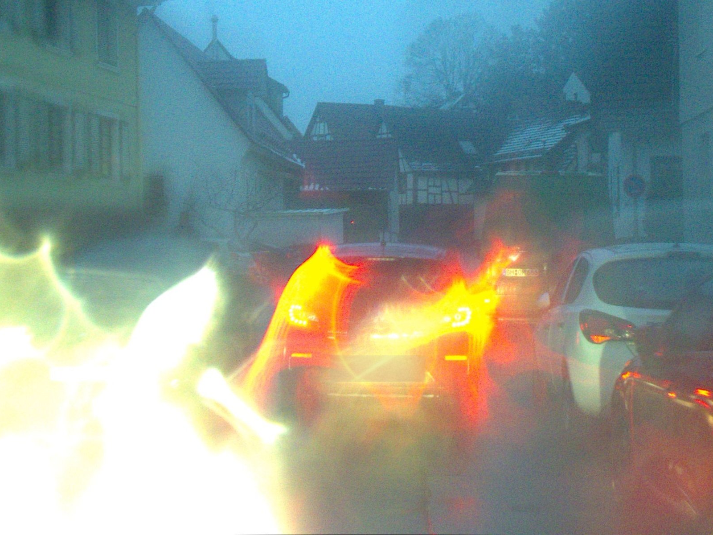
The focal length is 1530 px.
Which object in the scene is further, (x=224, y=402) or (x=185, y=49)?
(x=185, y=49)

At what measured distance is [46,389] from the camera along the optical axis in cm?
1305

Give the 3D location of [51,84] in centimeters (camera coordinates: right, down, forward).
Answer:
(-660, -393, 3298)

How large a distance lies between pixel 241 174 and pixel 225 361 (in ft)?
140

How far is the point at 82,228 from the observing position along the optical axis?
34555mm

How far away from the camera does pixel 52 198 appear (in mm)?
32925

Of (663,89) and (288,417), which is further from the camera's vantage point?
(663,89)

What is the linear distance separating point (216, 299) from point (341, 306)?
6.67ft

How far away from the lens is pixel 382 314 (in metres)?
11.7

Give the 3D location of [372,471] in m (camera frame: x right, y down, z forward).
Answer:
(0.12, 1.53, 11.59)

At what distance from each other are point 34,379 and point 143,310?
1.11 metres

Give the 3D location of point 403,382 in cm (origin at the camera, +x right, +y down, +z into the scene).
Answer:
(35, 86, 1153)

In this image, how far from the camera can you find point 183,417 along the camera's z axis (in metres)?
13.1

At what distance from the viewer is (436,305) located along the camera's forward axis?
11659 millimetres

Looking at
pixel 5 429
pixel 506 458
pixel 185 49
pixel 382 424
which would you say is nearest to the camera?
pixel 506 458

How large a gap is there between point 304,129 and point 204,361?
60.2 meters

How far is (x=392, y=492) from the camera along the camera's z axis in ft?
38.0

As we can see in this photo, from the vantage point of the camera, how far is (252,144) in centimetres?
5605

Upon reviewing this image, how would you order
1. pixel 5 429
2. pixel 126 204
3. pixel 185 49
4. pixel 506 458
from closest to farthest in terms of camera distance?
1. pixel 506 458
2. pixel 5 429
3. pixel 126 204
4. pixel 185 49

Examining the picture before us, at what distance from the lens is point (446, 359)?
11.6 metres

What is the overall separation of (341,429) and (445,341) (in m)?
1.03

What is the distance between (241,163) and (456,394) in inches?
1777

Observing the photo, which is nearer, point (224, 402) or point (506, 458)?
point (506, 458)
